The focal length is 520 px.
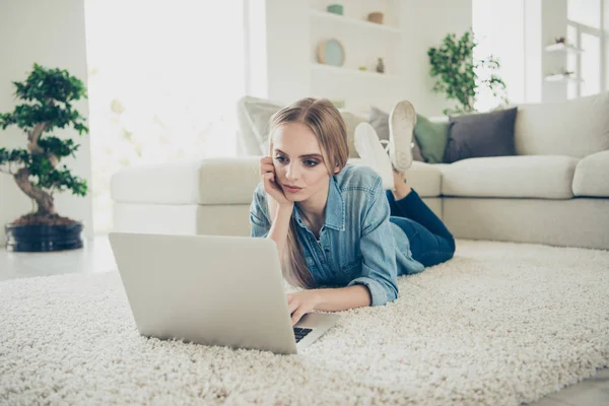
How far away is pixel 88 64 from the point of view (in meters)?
4.21

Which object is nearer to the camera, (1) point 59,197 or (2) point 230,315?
(2) point 230,315

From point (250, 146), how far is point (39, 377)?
2.33m

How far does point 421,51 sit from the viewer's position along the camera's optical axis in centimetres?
594

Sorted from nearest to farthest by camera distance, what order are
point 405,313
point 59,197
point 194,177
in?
point 405,313 < point 194,177 < point 59,197

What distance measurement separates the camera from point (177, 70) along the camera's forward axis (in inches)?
180

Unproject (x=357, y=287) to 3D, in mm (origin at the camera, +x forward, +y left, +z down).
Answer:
(1367, -140, 223)

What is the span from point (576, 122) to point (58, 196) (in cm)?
354

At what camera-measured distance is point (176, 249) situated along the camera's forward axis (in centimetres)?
97

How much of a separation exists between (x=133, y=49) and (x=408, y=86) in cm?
298

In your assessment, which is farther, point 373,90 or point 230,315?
point 373,90

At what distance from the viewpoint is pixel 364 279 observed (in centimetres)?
140

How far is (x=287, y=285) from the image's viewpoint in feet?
5.87

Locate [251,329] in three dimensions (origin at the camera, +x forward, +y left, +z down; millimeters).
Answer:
(1028, 106, 250)

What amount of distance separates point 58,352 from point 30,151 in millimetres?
2542

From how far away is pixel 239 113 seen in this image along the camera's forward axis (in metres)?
3.17

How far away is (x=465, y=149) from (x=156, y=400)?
3.16 metres

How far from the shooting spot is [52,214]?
3270mm

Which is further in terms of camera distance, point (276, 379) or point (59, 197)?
point (59, 197)

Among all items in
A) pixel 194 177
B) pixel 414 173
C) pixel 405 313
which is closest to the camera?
pixel 405 313

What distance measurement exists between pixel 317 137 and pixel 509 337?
2.05 feet

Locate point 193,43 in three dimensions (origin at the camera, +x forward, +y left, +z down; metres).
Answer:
(4.64, 0.99, -1.43)

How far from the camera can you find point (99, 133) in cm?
436
